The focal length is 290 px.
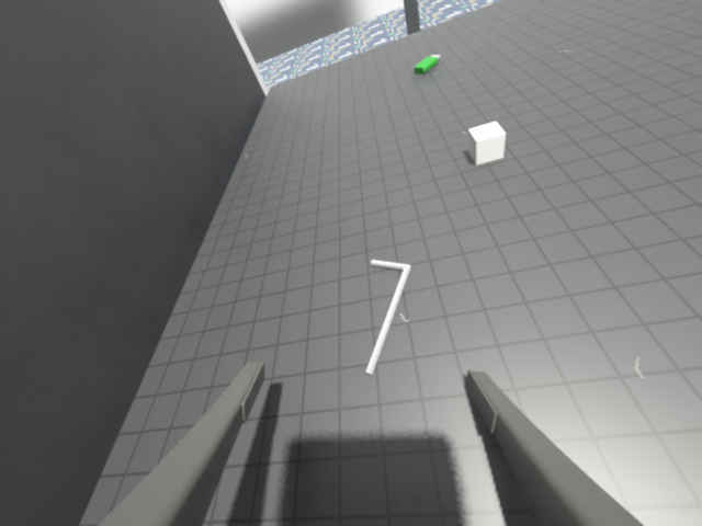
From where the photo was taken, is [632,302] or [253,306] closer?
[632,302]

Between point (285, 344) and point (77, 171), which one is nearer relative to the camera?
point (285, 344)

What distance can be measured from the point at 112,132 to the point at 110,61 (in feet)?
0.222

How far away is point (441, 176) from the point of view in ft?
0.773

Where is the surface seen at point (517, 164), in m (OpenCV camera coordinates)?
(0.125, -0.074, 0.218)

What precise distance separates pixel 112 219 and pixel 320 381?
201mm

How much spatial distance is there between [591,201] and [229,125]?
1.420 ft

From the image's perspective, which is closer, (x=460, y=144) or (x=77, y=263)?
(x=77, y=263)

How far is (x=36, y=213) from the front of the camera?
175 millimetres

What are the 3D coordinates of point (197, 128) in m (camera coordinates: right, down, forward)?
(-0.182, -0.160, 0.345)

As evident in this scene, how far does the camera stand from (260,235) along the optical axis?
0.260 meters

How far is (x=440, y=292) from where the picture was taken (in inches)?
6.68

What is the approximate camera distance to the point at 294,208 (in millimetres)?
270

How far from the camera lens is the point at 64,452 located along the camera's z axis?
164 mm

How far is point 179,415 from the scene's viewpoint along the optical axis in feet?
0.556

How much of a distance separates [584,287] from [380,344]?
107mm

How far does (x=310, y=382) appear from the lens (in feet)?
0.519
